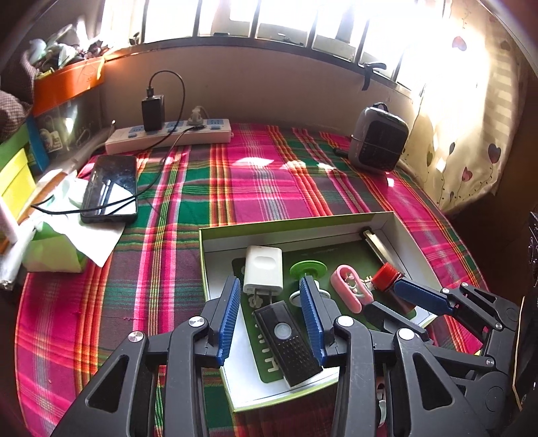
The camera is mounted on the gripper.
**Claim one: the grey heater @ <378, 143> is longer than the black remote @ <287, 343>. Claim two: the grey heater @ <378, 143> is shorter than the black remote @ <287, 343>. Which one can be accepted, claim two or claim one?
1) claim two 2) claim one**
2)

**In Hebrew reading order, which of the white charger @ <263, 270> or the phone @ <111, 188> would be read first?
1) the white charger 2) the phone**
1)

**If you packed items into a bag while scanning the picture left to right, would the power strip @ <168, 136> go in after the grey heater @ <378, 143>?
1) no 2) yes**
1)

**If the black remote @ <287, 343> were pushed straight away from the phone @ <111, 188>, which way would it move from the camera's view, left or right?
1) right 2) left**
1)

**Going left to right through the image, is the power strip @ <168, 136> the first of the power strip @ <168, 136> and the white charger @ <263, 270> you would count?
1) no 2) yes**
2)

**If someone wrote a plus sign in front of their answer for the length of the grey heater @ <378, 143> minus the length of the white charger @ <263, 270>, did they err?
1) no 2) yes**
1)

